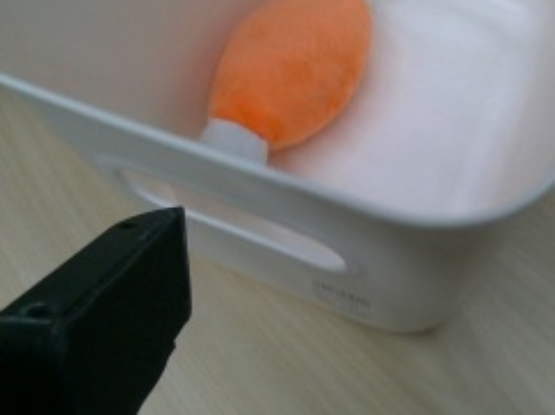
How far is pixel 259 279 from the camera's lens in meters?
0.251

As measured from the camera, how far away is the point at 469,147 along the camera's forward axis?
0.899 ft

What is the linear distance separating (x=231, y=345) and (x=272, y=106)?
0.120 metres

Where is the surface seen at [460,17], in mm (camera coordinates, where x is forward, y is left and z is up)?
(315, -123, 129)

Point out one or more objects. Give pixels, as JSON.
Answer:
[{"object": "white bin", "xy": [377, 201]}]

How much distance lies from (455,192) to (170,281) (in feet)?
0.696

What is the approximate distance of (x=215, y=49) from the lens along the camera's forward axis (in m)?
0.292

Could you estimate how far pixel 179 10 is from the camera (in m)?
0.257

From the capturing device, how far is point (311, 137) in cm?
29.4

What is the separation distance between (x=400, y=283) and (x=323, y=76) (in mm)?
134

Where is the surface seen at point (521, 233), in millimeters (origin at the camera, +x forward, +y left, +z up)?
(250, -131, -14)

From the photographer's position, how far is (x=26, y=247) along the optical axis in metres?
0.300

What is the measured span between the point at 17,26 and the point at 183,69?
0.335 ft

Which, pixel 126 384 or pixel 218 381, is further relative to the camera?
pixel 218 381

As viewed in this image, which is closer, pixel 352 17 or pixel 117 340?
pixel 117 340

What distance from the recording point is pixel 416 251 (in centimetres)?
12.5

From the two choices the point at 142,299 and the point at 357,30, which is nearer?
the point at 142,299

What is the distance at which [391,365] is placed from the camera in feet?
0.774
